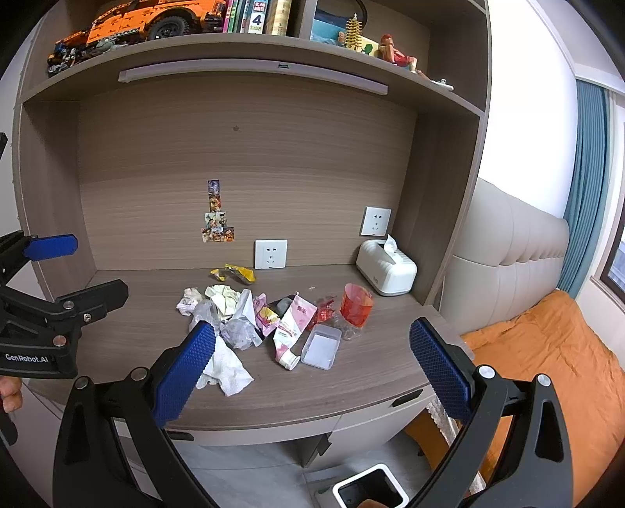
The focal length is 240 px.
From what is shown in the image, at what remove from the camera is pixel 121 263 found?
52.1 cm

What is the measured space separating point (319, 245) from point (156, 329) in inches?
18.38

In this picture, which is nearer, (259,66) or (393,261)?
(259,66)

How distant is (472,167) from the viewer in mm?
401

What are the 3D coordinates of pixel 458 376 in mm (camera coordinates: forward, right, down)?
(67, 53, 43)

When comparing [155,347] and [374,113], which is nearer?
[155,347]

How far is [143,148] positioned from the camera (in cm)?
41.0

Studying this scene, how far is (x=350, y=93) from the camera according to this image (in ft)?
1.562

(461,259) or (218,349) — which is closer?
(218,349)

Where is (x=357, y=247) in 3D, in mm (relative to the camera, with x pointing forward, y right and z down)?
(705, 137, -26)

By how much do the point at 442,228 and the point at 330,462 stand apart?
3.084 feet

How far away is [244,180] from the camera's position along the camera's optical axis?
52.5 cm

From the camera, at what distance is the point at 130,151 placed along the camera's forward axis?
40.0cm

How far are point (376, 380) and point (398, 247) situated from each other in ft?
1.374

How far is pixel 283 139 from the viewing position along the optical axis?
501mm

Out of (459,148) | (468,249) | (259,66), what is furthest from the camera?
(468,249)

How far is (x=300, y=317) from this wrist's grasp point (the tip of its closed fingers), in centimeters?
32.9

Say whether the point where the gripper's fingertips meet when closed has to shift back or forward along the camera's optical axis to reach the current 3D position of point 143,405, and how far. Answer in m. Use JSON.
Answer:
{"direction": "back", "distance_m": 0.080}

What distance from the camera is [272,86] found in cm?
42.9

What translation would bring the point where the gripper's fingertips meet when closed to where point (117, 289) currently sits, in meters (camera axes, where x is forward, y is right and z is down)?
(-0.023, -0.115, -0.017)

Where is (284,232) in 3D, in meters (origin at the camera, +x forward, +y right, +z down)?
(0.620, -0.069, -0.063)

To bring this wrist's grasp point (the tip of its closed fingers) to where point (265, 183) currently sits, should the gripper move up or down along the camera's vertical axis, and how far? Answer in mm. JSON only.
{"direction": "up", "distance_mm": 210}

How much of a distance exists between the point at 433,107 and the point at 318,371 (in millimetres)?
598

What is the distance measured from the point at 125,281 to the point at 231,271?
0.301 m

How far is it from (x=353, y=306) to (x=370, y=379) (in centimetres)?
13.6

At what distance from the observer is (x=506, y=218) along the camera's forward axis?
0.633 metres

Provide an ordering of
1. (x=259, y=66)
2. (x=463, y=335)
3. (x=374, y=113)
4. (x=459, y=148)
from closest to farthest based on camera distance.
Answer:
(x=259, y=66), (x=459, y=148), (x=374, y=113), (x=463, y=335)
